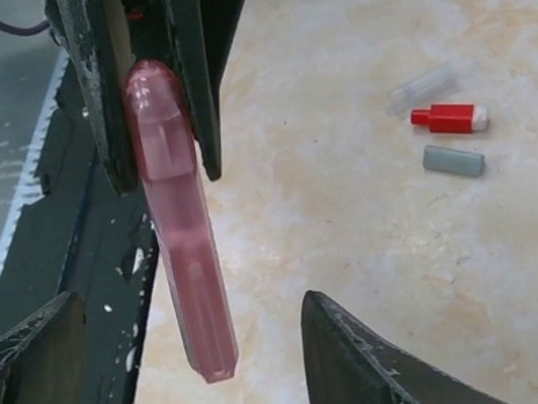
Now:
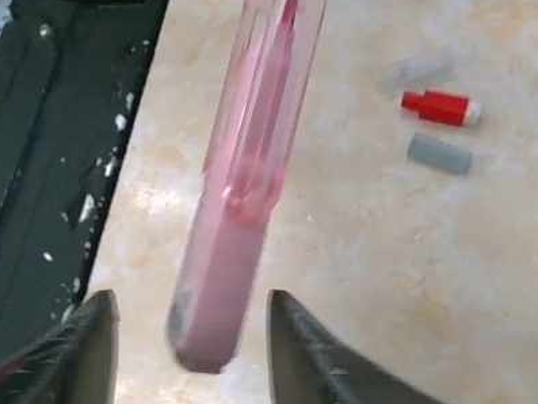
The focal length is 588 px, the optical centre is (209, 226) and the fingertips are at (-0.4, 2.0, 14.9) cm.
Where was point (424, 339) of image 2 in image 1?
[463, 335]
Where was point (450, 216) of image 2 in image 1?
[472, 216]
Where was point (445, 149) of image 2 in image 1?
[457, 156]
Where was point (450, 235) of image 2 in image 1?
[475, 234]
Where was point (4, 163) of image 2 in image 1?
[63, 231]
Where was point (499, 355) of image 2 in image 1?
out of view
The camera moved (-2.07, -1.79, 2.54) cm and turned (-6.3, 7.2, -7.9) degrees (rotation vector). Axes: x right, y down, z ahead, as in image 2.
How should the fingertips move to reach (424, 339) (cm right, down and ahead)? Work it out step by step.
In image 1: (463, 335)
Lens distortion: small
Corrected for the turn = (463, 335) rotated by (6.3, -7.2, 7.9) degrees = (364, 293)
Shift in x = 364 − 424 = -60 px
Pixels from centre = 364 − 209 = 155 px
Depth = (focal length × move right − pixels from centre × move ahead) ÷ shift = (588 × (-2.07) − 155 × 2.54) ÷ (-60) = (-1217.16 − 393.7) ÷ (-60) = -1610.86 ÷ (-60) = 26.8 cm
Right of the camera = (x − centre x) × depth ÷ focal length = (424 − 209) × 26.8 ÷ 588 = 9.8 cm
Down from the camera = (y − centre y) × depth ÷ focal length = (339 − 226) × 26.8 ÷ 588 = 5.2 cm
From the fingertips = (right, down, depth) − fingertips = (9.8, 5.2, 26.8) − (-0.4, 2.0, 14.9) = (10.2, 3.2, 11.9) cm
Would the fingertips close on that exact spot? no
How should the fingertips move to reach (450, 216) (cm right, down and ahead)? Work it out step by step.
In image 1: (472, 216)
Lens distortion: small
Corrected for the turn = (472, 216) rotated by (6.3, -7.2, 7.9) degrees = (392, 183)
Shift in x = 392 − 450 = -58 px
Pixels from centre = 392 − 209 = 183 px
Depth = (focal length × move right − pixels from centre × move ahead) ÷ shift = (588 × (-2.07) − 183 × 2.54) ÷ (-58) = (-1217.16 − 464.82) ÷ (-58) = -1681.98 ÷ (-58) = 29.0 cm
Right of the camera = (x − centre x) × depth ÷ focal length = (450 − 209) × 29.0 ÷ 588 = 11.9 cm
Down from the camera = (y − centre y) × depth ÷ focal length = (216 − 226) × 29.0 ÷ 588 = -0.5 cm
From the fingertips = (right, down, depth) − fingertips = (11.9, -0.5, 29.0) − (-0.4, 2.0, 14.9) = (12.3, -2.5, 14.1) cm
Would the fingertips close on that exact spot? no
